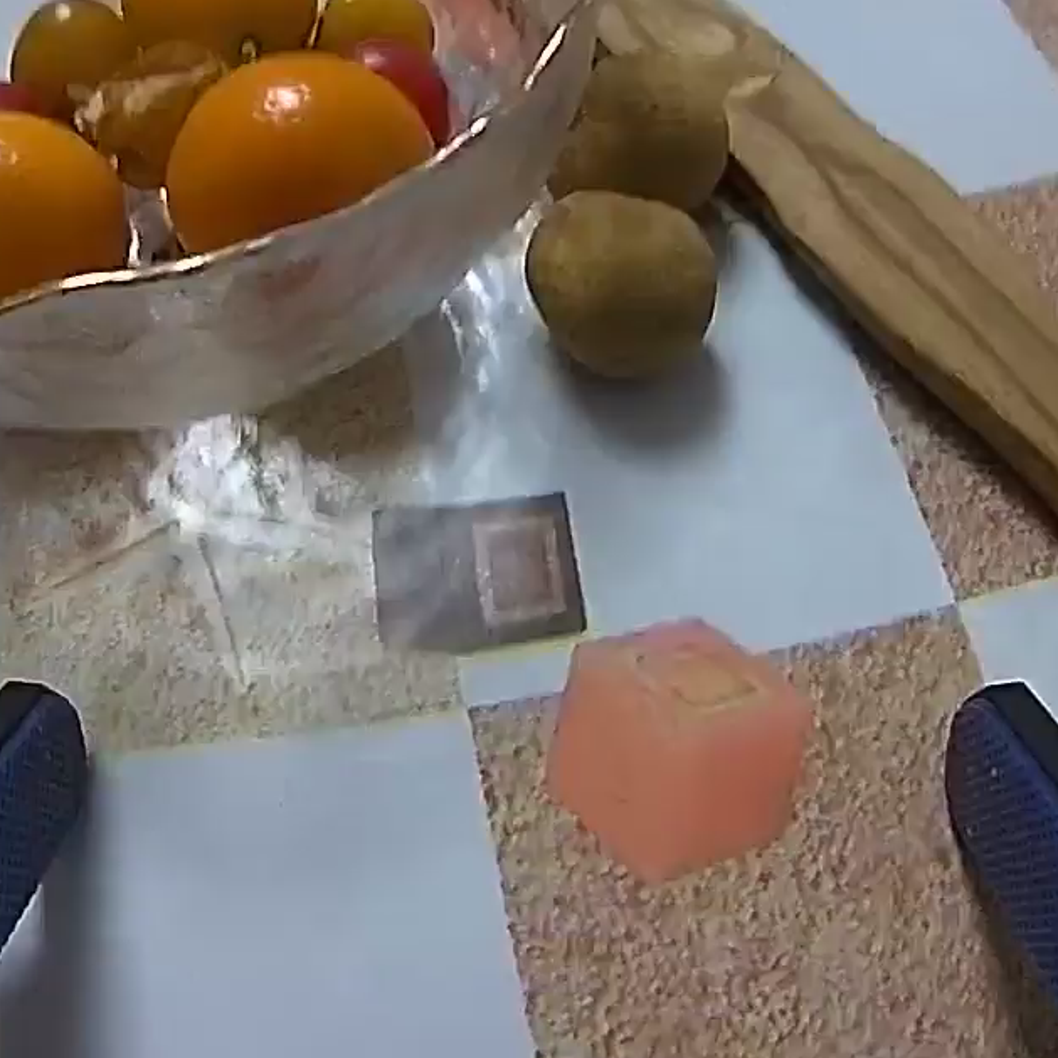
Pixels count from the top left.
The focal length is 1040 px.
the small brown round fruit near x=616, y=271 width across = 1.0 inches.
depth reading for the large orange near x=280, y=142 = 4.8 inches.
